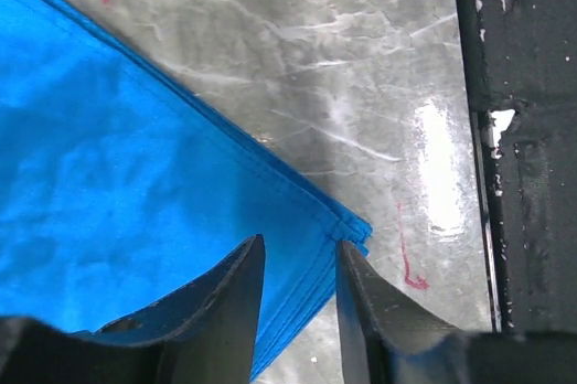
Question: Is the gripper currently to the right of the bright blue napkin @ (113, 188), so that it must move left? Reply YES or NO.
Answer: YES.

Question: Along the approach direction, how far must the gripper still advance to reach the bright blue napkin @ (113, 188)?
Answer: ~3.5 centimetres.

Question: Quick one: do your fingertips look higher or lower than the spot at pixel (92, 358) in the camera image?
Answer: Higher.

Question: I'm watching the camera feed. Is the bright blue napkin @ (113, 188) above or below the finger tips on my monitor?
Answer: Above.

